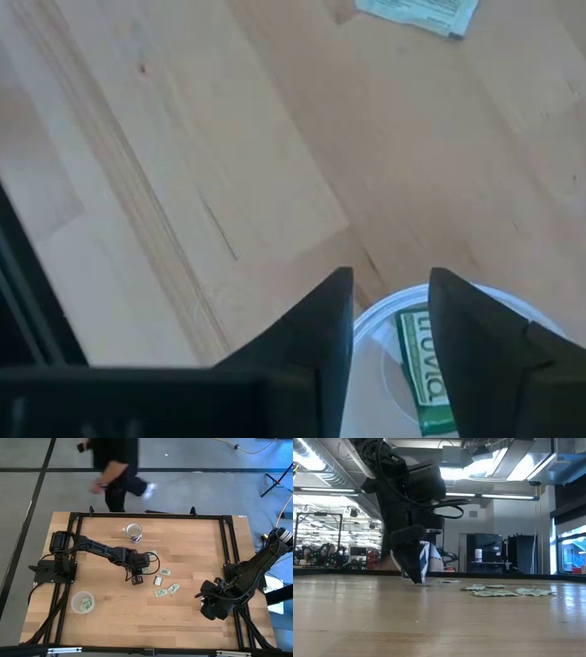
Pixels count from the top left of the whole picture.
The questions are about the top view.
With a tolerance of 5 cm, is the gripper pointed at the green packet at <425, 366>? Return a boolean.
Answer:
false
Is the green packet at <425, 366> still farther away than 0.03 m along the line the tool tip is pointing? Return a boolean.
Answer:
true
